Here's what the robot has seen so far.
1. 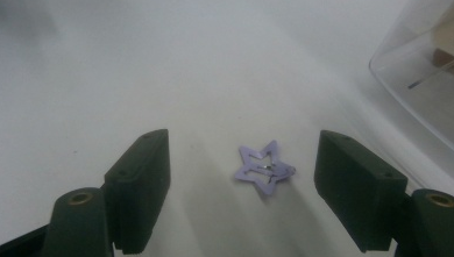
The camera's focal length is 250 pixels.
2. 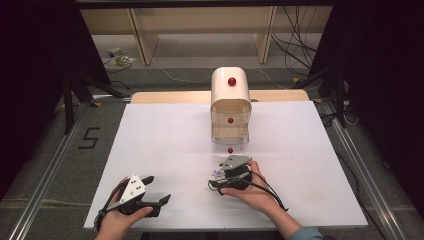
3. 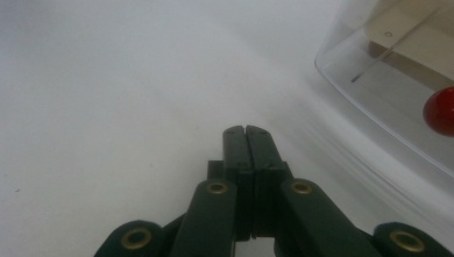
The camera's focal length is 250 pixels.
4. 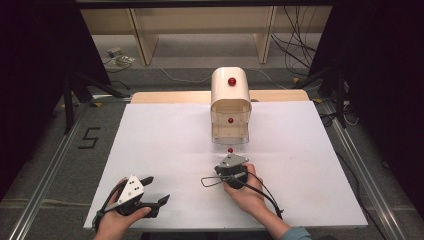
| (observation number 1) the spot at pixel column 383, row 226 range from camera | 6.8 centimetres |
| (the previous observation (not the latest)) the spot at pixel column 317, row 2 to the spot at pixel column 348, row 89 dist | 9.9 centimetres |
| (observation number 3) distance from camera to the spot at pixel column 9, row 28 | 17.0 centimetres |
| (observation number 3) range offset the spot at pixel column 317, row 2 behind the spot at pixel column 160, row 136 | 8.6 centimetres |
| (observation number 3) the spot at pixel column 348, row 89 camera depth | 17.0 centimetres |
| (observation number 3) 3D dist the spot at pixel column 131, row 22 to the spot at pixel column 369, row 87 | 17.5 centimetres |
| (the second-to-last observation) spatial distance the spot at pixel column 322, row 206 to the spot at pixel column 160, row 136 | 9.7 centimetres |
